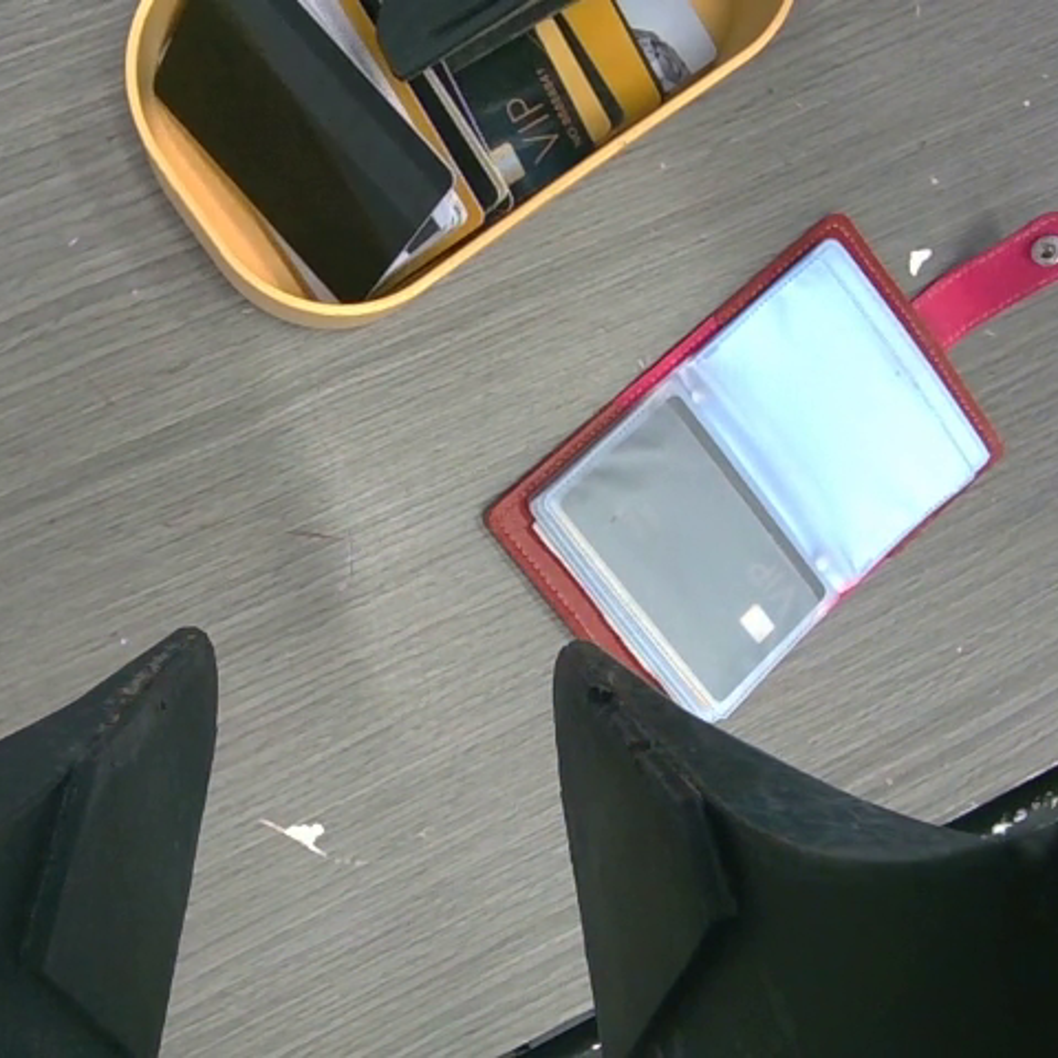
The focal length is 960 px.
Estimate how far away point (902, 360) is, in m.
0.313
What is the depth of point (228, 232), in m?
0.260
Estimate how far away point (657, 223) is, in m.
0.304
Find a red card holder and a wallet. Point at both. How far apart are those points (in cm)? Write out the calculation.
Red card holder: at (1041, 252), depth ≈ 30.3 cm
Wallet: at (710, 512), depth ≈ 30.2 cm
Offset in the image plane ≈ 13.7 cm
Depth offset = 30.3 - 30.2 = 0.1 cm
Distance = sqrt(offset in the image plane^2 + depth offset^2) = sqrt(13.7^2 + 0.1^2) = 13.7 cm
